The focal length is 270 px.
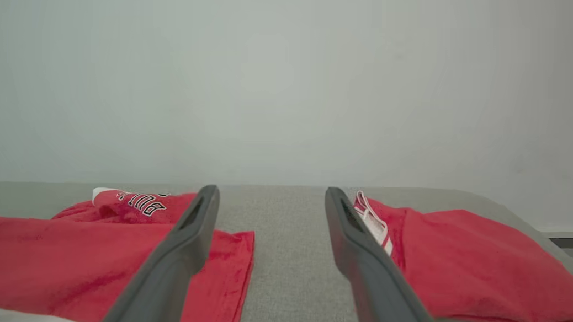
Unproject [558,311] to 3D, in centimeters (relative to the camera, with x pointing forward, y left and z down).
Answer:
(21.5, -21.7, 12.0)

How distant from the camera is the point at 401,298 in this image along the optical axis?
6.5 cm

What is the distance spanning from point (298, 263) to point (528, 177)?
702 millimetres

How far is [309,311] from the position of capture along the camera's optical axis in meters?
0.23

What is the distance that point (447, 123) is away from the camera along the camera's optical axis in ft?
2.07

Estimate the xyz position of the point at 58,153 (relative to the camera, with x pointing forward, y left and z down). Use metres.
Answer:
(0.720, 0.633, -0.020)

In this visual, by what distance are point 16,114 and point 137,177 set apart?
0.37 m

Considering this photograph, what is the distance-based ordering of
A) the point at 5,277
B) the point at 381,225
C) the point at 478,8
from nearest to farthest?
the point at 5,277 < the point at 381,225 < the point at 478,8

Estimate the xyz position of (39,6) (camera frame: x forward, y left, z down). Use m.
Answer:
(0.572, 0.567, -0.356)

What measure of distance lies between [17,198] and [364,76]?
0.70 m

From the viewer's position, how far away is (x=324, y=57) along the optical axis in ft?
1.93

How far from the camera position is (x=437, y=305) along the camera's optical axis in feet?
0.69

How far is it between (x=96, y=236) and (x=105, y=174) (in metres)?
0.59

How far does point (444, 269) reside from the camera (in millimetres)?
237

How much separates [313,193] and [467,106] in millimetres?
439

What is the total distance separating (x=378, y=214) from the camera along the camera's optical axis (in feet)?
1.09

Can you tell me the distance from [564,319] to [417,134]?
48.0cm

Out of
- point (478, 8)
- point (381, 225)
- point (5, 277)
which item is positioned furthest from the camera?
point (478, 8)

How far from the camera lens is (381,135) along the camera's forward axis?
2.144ft

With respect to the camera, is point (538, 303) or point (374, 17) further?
point (374, 17)

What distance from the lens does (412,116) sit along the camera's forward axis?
0.63m

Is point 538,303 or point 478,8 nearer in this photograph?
point 538,303

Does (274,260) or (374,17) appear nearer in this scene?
(274,260)
